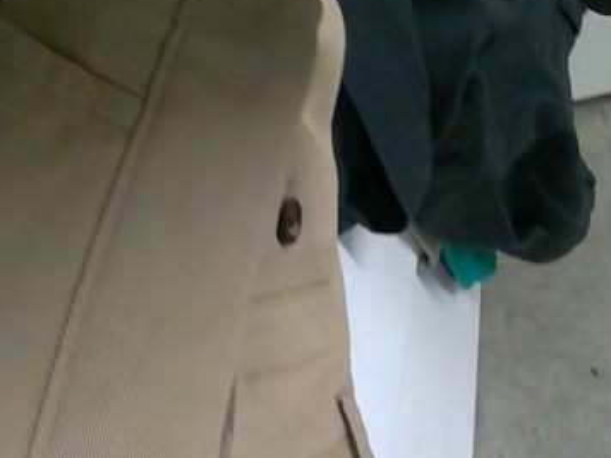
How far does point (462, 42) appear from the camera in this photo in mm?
328

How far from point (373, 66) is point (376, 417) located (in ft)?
0.744

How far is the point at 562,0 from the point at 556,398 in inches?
12.72

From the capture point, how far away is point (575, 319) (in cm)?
61.3

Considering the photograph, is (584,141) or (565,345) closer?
(565,345)

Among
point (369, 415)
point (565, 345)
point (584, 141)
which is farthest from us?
point (584, 141)

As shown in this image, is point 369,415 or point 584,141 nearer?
point 369,415

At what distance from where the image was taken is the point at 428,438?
0.494 m

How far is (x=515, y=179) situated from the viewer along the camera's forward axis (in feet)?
1.636

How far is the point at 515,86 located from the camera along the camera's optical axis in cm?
43.8

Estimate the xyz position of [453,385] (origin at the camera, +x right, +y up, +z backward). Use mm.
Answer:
(120, -127, -553)

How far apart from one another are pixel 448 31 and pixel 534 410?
0.370 metres

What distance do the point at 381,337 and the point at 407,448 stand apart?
0.079 metres

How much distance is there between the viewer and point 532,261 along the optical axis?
0.546 m

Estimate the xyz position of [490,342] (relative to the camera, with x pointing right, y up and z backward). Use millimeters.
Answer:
(172, -105, -634)

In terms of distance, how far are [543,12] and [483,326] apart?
296mm

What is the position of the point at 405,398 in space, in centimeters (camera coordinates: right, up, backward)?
(6.9, -11.7, -47.0)

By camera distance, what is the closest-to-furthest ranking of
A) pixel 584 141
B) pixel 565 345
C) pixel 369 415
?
pixel 369 415
pixel 565 345
pixel 584 141

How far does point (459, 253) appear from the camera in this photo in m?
0.544

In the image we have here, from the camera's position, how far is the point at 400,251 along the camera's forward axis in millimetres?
501

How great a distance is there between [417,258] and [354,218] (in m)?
0.181

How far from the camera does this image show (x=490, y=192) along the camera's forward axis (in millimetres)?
412
